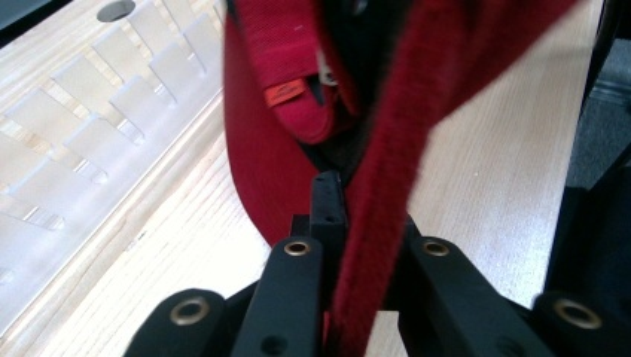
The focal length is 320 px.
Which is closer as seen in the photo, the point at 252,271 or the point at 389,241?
the point at 389,241

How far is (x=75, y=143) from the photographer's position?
21.5 centimetres

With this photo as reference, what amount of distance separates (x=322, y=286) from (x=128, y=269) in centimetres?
20.8

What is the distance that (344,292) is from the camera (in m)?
0.07

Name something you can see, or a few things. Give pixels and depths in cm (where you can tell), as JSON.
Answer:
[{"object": "orange tag", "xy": [286, 92], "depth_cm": 14.8}, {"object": "rack", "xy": [90, 112]}, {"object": "red fabric band", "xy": [372, 223]}]

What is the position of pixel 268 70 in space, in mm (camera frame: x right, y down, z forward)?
(-22, -50, 150)

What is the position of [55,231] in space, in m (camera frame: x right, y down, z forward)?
(-0.184, 0.037, 0.227)

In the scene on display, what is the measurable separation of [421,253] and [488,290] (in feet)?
0.05

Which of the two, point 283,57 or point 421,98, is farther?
point 283,57

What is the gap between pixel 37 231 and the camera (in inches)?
8.81

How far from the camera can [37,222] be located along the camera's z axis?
0.747 feet

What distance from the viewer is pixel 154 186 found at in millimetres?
285

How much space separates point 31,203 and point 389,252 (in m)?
0.26

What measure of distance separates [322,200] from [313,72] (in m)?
0.07

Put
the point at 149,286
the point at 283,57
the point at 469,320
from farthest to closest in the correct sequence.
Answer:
1. the point at 149,286
2. the point at 283,57
3. the point at 469,320

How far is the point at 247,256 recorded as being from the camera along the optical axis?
25.9 centimetres

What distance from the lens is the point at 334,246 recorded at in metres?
0.08

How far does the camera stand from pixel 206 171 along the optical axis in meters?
0.32
